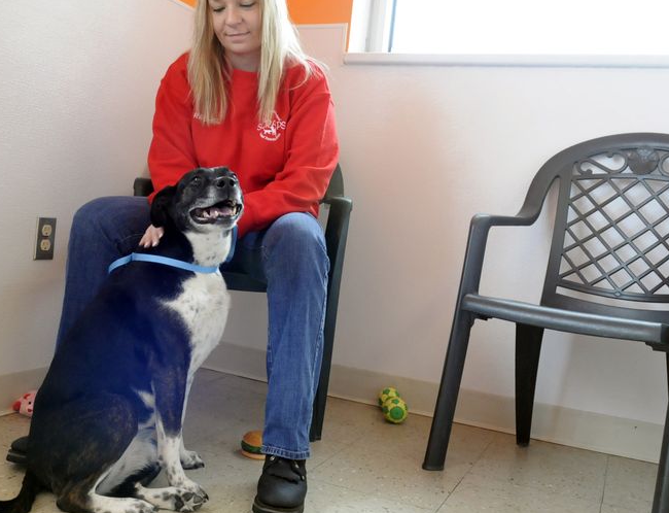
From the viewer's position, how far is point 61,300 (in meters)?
2.03

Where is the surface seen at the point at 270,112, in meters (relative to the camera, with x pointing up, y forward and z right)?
(0.38, 1.85, -0.17)

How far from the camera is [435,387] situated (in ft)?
7.52

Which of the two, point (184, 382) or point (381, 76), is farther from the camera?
point (381, 76)

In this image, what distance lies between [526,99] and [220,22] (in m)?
0.97

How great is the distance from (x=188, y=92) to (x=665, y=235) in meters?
1.38

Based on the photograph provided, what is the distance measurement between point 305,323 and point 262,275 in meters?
0.27

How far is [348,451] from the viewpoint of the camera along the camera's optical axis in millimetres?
1866

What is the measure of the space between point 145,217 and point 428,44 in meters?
1.35

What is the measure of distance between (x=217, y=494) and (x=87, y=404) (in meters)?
0.38

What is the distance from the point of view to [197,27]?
1862mm

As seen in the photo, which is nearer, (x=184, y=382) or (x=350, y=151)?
(x=184, y=382)

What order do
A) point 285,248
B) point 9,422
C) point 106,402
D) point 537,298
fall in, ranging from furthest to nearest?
point 537,298
point 9,422
point 285,248
point 106,402

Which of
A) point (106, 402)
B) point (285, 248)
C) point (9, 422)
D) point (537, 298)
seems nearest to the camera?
point (106, 402)

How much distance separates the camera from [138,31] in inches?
86.2

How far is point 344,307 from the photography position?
244 cm

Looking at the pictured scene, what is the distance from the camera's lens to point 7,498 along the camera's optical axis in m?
1.40

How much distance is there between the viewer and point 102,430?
1.28m

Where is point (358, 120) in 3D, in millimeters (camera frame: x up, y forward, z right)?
(469, 2404, 83)

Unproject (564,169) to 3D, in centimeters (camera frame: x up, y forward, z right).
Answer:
(26, 207, 68)

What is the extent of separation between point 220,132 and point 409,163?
0.72m

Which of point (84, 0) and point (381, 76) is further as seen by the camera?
point (381, 76)

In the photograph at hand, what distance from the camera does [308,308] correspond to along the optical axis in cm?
150
